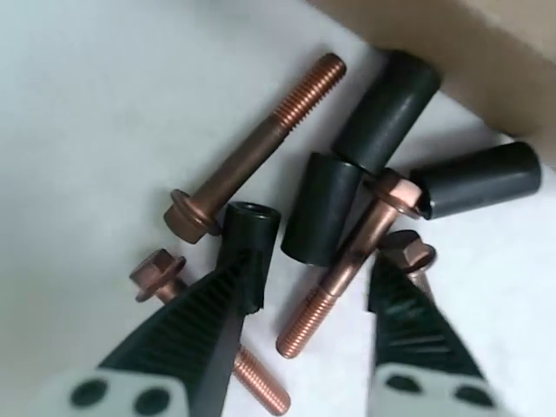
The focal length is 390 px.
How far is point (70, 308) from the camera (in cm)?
13.8
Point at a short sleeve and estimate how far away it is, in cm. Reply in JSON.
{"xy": [248, 229], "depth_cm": 12.3}
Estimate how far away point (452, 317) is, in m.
0.139
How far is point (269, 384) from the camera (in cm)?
14.0
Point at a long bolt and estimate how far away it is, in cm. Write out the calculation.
Position in the image: (261, 139)
Edges: (177, 235), (315, 62)
Size in the image = √((315 − 177)² + (235 − 62)²) = 221 px
Actual size ≈ 7.0 cm
Distance from the camera = focal length × actual size / size in the image = 390 × 7.0 / 221 = 12.4 cm
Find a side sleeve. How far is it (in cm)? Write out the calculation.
Position in the image: (477, 178)
Edges: (422, 193), (539, 164)
Size in the image = √((539 − 422)² + (193 − 164)²) = 121 px
Actual size ≈ 3.4 cm
Distance from the camera = focal length × actual size / size in the image = 390 × 3.4 / 121 = 11.0 cm
